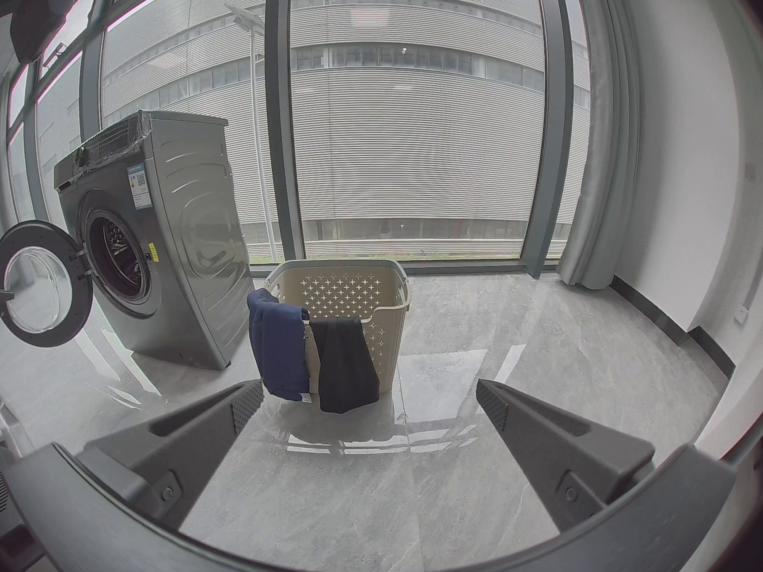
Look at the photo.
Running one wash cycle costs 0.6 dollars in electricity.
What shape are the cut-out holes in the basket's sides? The holes are shaped like small four-pointed stars or crosses.
The black garment @ 344,359 or the beige laundry basket @ 395,293: which one is farther away from the camera? Looking at the black garment @ 344,359 and the beige laundry basket @ 395,293, the one further back is the beige laundry basket.
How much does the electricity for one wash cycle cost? 0.6 dollars
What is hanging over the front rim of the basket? A dark blue garment and a black garment are hanging over its rim.
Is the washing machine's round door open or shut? Wide open
